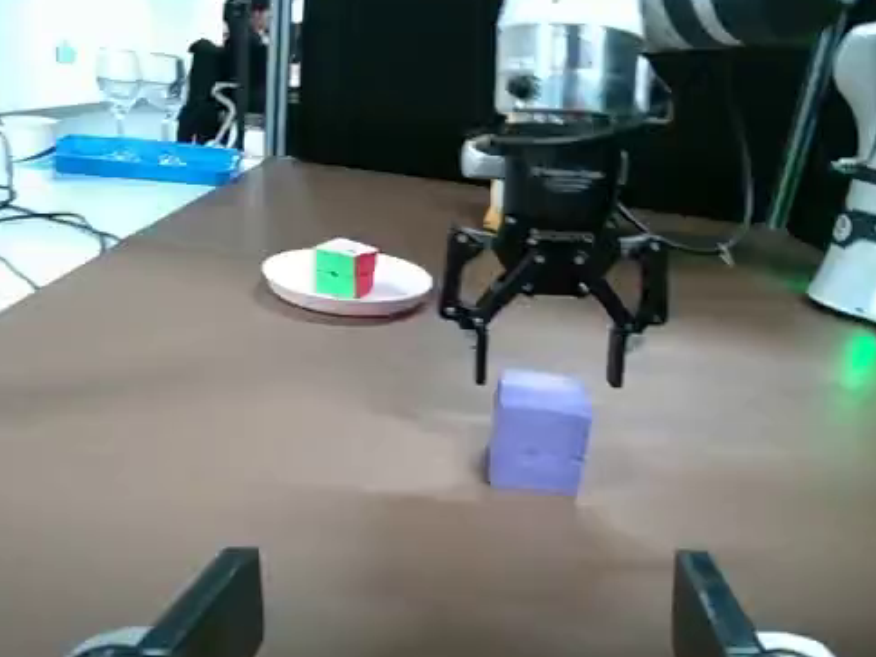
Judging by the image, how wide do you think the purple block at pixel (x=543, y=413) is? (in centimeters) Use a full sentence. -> Edge to edge, the purple block at pixel (x=543, y=413) spans 5.9 cm.
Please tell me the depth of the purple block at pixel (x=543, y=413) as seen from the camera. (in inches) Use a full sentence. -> Measured from the camera, the purple block at pixel (x=543, y=413) is 17.5 in away.
